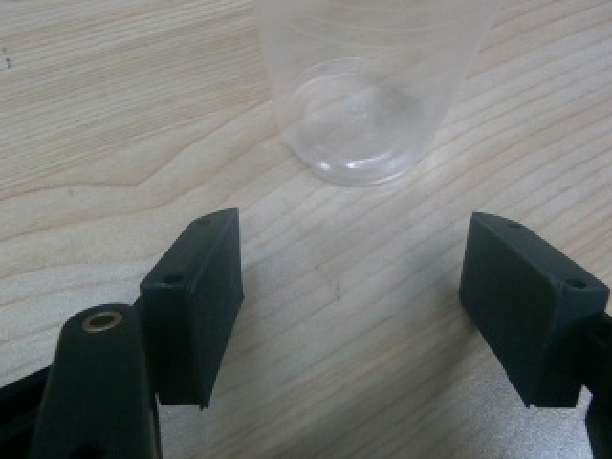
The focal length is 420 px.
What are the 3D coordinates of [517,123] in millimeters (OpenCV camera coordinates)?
(70, -35, 136)

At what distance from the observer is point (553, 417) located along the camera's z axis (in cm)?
9.4

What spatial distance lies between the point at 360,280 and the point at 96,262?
0.07 m

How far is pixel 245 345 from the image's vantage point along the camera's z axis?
10.2 centimetres

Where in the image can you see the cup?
[370,94]

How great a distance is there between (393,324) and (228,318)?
43 millimetres

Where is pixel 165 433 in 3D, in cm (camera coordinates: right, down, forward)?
(-3.2, 4.6, 9.3)

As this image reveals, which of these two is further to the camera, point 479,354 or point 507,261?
point 479,354

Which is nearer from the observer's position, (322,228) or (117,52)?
(322,228)

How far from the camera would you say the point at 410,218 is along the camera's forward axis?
0.390 ft

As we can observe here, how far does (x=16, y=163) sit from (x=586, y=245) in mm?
170

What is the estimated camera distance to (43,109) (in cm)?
13.9

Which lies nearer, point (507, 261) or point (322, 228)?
point (507, 261)

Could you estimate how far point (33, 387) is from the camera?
6.1cm

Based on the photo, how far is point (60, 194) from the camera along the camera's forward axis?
12.3cm

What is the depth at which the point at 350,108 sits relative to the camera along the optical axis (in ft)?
0.33

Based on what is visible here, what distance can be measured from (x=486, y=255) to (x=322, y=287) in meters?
0.04

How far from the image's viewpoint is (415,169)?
0.418 feet
